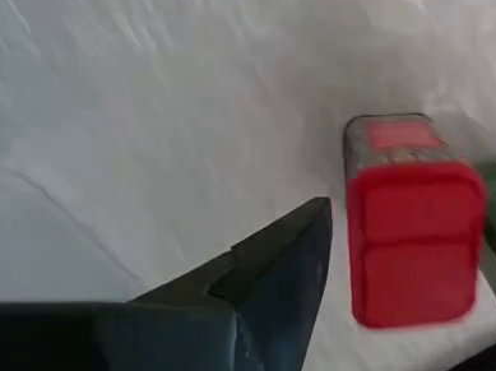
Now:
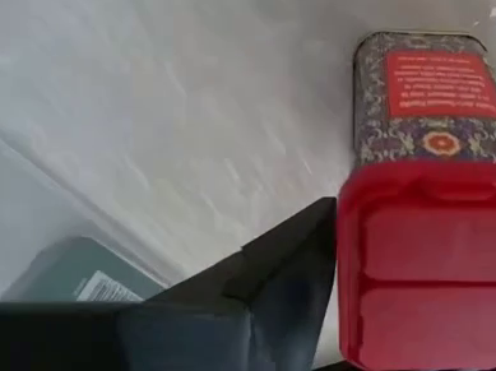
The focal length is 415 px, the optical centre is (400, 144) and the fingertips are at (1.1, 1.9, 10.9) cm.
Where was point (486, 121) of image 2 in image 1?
[429, 148]
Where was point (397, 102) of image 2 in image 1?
[377, 144]
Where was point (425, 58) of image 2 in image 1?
[392, 124]
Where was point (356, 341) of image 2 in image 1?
[363, 297]
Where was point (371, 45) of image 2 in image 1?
[357, 122]
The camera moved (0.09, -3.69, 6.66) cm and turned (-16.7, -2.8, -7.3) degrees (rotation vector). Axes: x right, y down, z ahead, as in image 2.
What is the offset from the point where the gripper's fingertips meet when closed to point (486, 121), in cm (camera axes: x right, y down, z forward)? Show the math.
Match in image 1: (429, 148)
Lens distortion: small
With the camera's turn undone = (429, 148) rotated by (16.7, 2.8, 7.3) degrees = (458, 29)
Disparity in y = 29 - 121 = -92 px
Pixels from centre = 29 - 144 = -115 px
Depth = (focal length * move down - pixels from centre * move ahead) / disparity = (415 * (-3.69) - (-115) * 6.66) / (-92) = (-1531.35 - (-765.9)) / (-92) = -765.45 / (-92) = 8.3 cm
Right of the camera = (x - centre x) * depth / focal length = (486 - 400) * 8.3 / 415 = 1.7 cm
Down from the camera = (y - centre y) * depth / focal length = (121 - 144) * 8.3 / 415 = -0.5 cm
Offset = (right, down, depth) - fingertips = (1.7, -0.5, 8.3) - (1.1, 1.9, 10.9) = (0.6, -2.4, -2.6) cm
Between the fingers? no
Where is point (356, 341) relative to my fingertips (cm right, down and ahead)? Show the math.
Match in image 1: (363, 297)
Lens distortion: small
With the camera's turn undone = (363, 297) rotated by (16.7, 2.8, 7.3) degrees = (375, 165)
Disparity in y = 165 - 341 = -176 px
Pixels from centre = 165 - 144 = 21 px
Depth = (focal length * move down - pixels from centre * move ahead) / disparity = (415 * (-3.69) - 21 * 6.66) / (-176) = (-1531.35 - 139.86) / (-176) = -1671.21 / (-176) = 9.5 cm
Right of the camera = (x - centre x) * depth / focal length = (356 - 400) * 9.5 / 415 = -1.0 cm
Down from the camera = (y - centre y) * depth / focal length = (341 - 144) * 9.5 / 415 = 4.5 cm
Offset = (right, down, depth) - fingertips = (-1.0, 4.5, 9.5) - (1.1, 1.9, 10.9) = (-2.1, 2.6, -1.4) cm
Between the fingers? no
